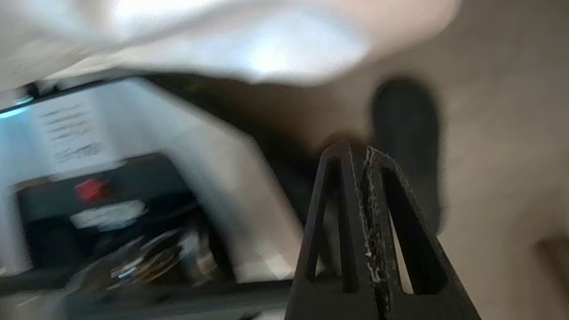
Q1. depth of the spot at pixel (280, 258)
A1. Approx. 56.1 centimeters.

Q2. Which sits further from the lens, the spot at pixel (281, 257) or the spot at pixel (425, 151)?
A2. The spot at pixel (425, 151).

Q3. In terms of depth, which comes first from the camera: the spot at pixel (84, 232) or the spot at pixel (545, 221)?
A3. The spot at pixel (84, 232).

